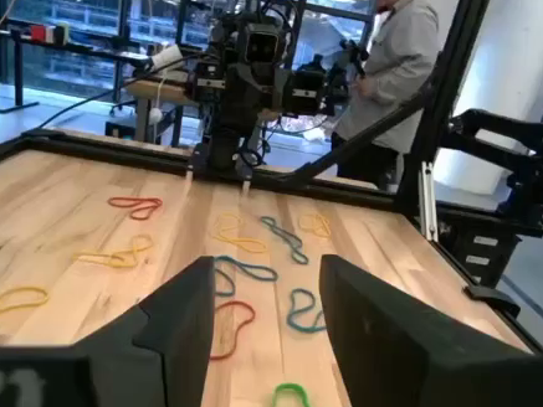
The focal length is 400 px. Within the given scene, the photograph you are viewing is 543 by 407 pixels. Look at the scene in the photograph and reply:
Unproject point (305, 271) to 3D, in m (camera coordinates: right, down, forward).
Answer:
(0.040, 0.084, 0.506)

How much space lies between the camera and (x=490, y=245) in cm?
82.2

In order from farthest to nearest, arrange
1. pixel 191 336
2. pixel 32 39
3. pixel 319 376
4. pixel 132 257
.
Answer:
pixel 32 39 → pixel 132 257 → pixel 319 376 → pixel 191 336

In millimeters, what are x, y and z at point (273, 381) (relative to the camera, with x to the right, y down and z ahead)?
(1, 143, 324)

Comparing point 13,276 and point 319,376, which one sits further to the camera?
point 13,276

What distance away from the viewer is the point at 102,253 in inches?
17.32

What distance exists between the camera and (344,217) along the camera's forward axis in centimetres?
71.4

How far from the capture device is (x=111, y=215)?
0.534 metres

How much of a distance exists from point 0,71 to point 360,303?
5135 mm

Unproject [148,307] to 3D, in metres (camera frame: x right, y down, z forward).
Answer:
(-0.023, 0.019, 0.073)

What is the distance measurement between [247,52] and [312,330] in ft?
1.270

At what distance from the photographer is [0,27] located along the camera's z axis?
3.837 meters

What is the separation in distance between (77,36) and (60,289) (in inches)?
170.87

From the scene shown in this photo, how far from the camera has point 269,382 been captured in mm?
321

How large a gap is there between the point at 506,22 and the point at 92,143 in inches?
154.98

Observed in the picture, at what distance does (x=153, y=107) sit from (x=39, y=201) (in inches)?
65.26

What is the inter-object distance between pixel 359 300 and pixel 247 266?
40.8 centimetres

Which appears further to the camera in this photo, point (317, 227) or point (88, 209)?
point (317, 227)

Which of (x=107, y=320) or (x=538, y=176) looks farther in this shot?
(x=538, y=176)

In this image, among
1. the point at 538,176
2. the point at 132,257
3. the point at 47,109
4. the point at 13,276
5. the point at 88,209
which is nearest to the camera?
the point at 13,276

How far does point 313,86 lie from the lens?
582 millimetres

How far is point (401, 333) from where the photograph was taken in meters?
0.068

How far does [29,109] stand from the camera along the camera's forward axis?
12.776ft
